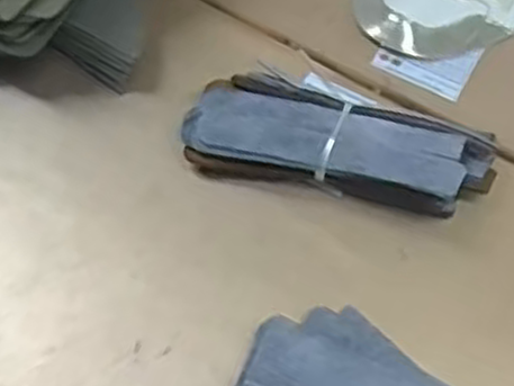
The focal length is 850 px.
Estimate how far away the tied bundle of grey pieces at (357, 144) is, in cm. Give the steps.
Endpoints: (185, 116), (495, 174)
True size ≈ 21.6 cm
Apparent size = sqrt((495 - 185)^2 + (174 - 116)^2) = 315 px
Distance = focal length * true size / apparent size = 850 * 21.6 / 315 = 58.3 cm
